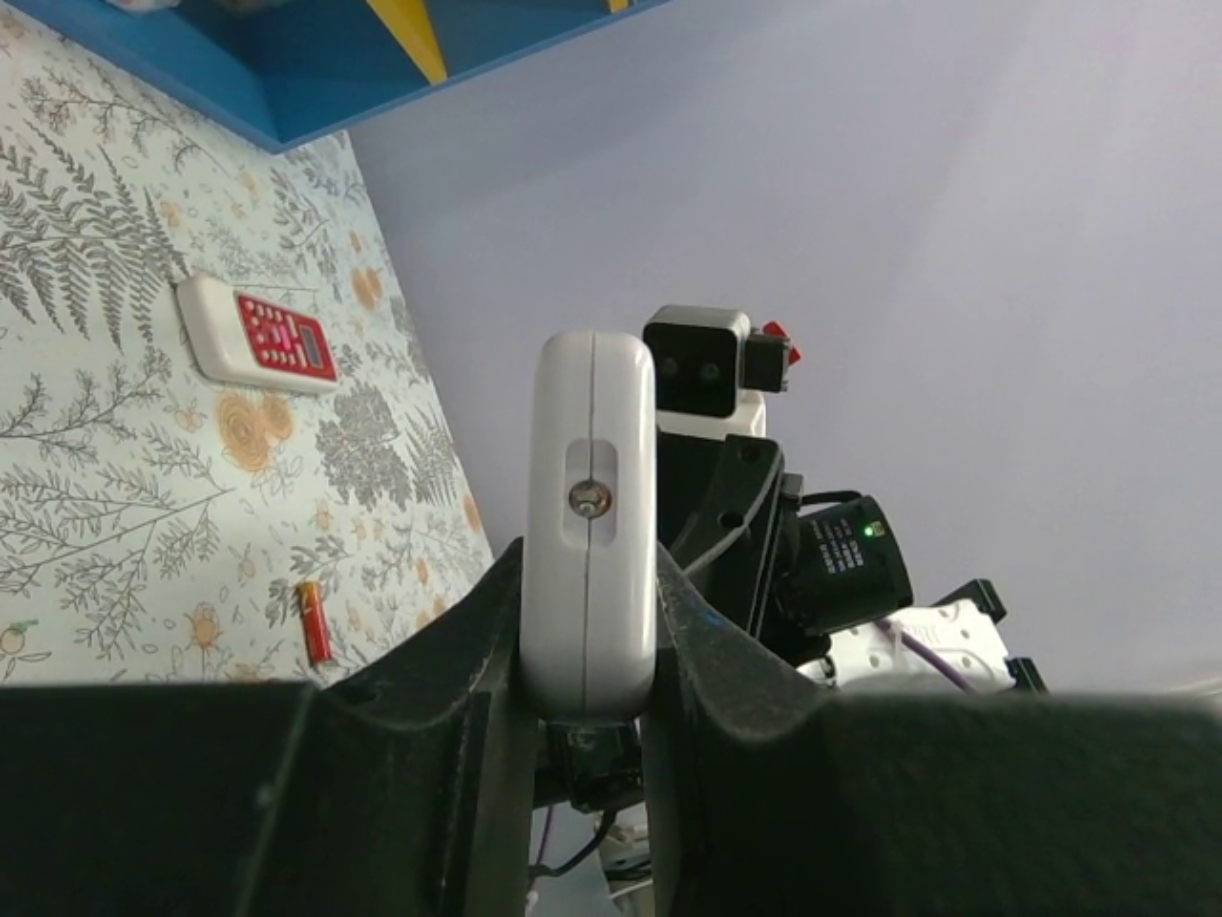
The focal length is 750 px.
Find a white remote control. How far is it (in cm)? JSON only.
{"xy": [252, 342], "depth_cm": 40.2}
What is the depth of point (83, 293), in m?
0.312
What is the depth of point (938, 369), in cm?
76.3
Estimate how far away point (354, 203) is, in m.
0.696
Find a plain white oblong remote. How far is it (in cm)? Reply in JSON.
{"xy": [587, 648], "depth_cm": 9.3}
